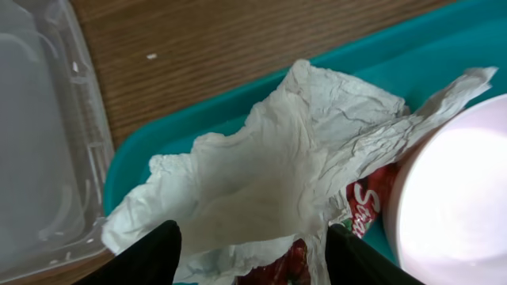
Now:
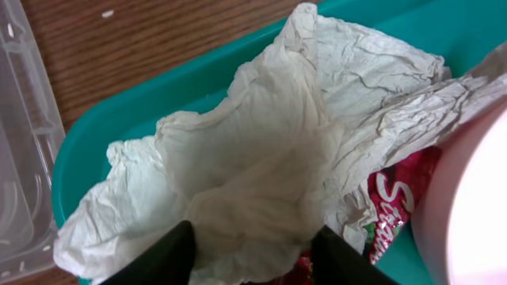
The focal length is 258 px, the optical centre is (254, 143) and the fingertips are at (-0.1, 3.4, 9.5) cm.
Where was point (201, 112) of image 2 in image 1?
[226, 134]
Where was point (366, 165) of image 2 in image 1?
[344, 176]
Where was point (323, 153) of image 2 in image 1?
[313, 168]
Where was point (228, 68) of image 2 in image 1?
[245, 101]
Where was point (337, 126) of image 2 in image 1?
[323, 149]
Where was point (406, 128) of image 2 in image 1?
[373, 150]
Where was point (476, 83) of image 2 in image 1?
[417, 120]
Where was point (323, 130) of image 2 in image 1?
[313, 151]
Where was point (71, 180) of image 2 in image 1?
[120, 182]
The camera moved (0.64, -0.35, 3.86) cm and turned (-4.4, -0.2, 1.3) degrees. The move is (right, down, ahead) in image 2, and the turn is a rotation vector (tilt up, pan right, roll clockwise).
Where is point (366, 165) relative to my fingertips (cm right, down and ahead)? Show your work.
Match in image 1: (344, 176)
Lens distortion: small
Without the rotation = (344, 176) rotated by (4.4, 0.2, -1.3) degrees = (345, 154)
Disparity in x = 345 − 366 = -21 px
Pixels from centre = 345 − 254 = 91 px
Depth = (focal length × move right − pixels from centre × move ahead) ÷ disparity = (258 × 0.64 − 91 × 3.86) ÷ (-21) = (165.12 − 351.26) ÷ (-21) = -186.14 ÷ (-21) = 8.9 cm
Right of the camera = (x − centre x) × depth ÷ focal length = (366 − 254) × 8.9 ÷ 258 = 3.9 cm
Down from the camera = (y − centre y) × depth ÷ focal length = (165 − 143) × 8.9 ÷ 258 = 0.8 cm
Offset = (right, down, depth) − fingertips = (3.9, 0.8, 8.9) − (-0.1, 3.4, 9.5) = (4.0, -2.6, -0.6) cm
Between the fingers? no
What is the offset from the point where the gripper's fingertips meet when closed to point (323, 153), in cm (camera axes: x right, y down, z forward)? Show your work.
Match in image 1: (313, 168)
Lens distortion: small
Without the rotation = (313, 168) rotated by (4.4, 0.2, -1.3) degrees = (314, 147)
Disparity in x = 314 − 323 = -9 px, too small to triangulate
Depth ≈ 8.5 cm
Right of the camera = (x − centre x) × depth ÷ focal length = (323 − 254) × 8.5 ÷ 258 = 2.3 cm
Down from the camera = (y − centre y) × depth ÷ focal length = (153 − 143) × 8.5 ÷ 258 = 0.3 cm
Offset = (right, down, depth) − fingertips = (2.3, 0.3, 8.5) − (-0.1, 3.4, 9.5) = (2.4, -3.1, -1.0) cm
Between the fingers? no
